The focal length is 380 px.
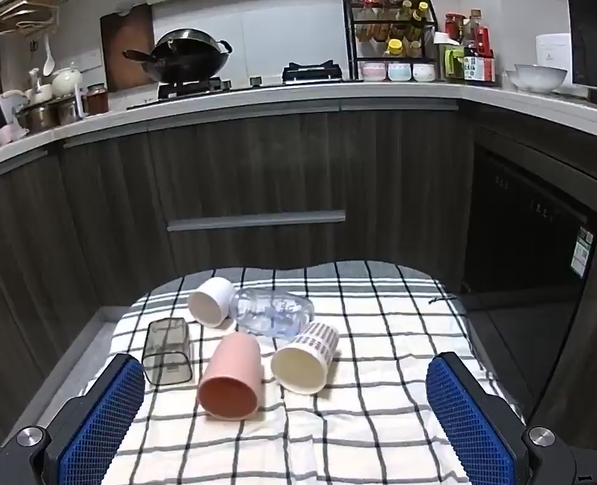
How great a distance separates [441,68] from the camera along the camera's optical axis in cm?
117.4

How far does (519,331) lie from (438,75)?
94.4 cm

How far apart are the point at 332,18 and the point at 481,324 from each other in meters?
1.312

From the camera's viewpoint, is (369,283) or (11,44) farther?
(11,44)

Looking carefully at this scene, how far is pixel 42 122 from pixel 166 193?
901 mm

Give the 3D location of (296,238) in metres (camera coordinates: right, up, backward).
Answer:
(-0.006, 0.012, -1.221)

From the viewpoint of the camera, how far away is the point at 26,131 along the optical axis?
1311 millimetres

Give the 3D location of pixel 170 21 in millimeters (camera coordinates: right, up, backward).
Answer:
(-565, 998, -1420)

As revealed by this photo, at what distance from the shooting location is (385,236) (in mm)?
1202

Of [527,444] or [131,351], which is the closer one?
[527,444]

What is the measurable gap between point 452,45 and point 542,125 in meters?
0.672

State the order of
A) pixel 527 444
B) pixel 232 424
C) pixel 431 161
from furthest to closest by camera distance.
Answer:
pixel 431 161 → pixel 232 424 → pixel 527 444

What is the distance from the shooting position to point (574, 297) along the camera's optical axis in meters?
0.559

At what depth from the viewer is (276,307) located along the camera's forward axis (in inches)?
22.26

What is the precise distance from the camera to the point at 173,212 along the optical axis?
3.947 ft

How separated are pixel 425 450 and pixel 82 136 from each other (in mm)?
1281

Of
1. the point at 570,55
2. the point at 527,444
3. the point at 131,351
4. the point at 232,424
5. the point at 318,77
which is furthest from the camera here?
the point at 318,77

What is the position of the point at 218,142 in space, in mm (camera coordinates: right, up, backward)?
(-239, 303, -1098)

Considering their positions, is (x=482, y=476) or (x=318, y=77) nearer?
(x=482, y=476)

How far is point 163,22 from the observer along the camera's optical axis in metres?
1.423

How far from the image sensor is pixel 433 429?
38.0 centimetres

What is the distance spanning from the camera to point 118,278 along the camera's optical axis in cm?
132.5

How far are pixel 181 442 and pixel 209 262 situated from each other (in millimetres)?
918
